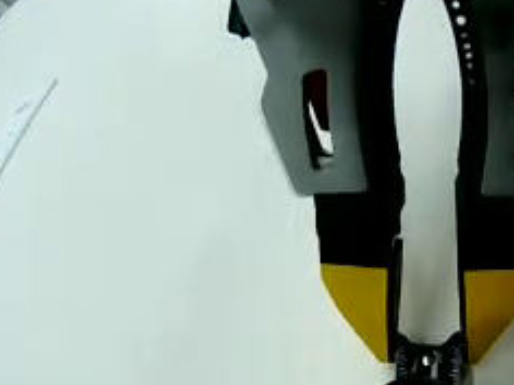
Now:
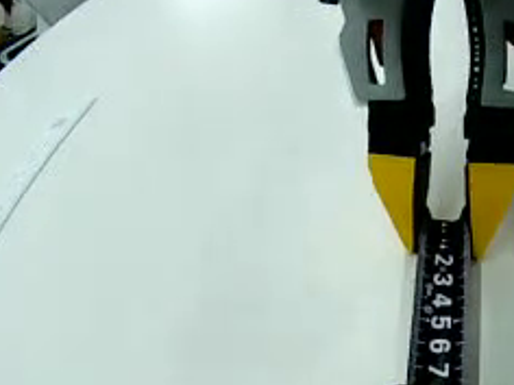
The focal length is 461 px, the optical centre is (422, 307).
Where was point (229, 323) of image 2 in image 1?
[203, 309]
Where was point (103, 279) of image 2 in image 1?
[76, 274]
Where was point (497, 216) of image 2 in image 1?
moved
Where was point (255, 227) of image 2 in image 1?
[223, 204]
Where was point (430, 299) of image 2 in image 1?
moved
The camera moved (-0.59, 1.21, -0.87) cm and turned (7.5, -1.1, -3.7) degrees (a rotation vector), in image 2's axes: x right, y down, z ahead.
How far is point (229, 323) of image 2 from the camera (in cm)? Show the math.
In image 1: (203, 309)
Lens distortion: too large to triangulate
Depth: about 19.5 cm
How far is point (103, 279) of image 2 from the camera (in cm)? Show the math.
In image 1: (76, 274)
Lens distortion: too large to triangulate
Depth: about 21.6 cm
